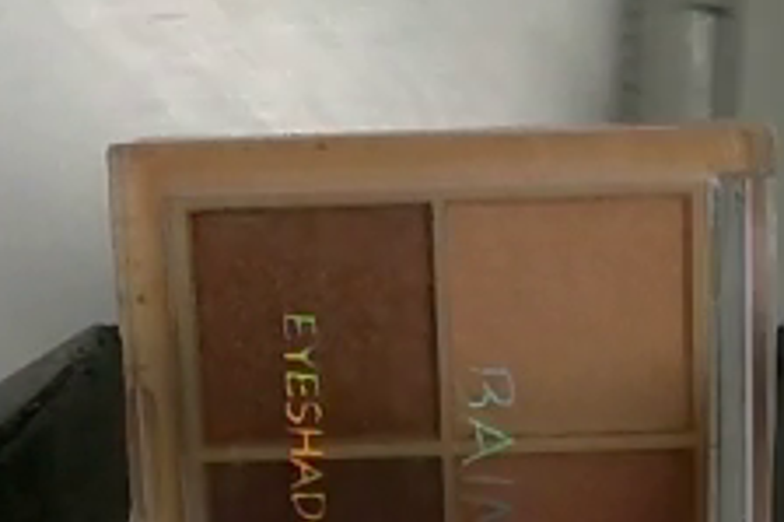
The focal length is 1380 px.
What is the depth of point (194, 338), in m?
0.135
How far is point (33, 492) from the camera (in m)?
0.114
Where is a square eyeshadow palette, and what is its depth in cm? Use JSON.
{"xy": [442, 439], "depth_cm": 13.8}
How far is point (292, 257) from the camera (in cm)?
13.6
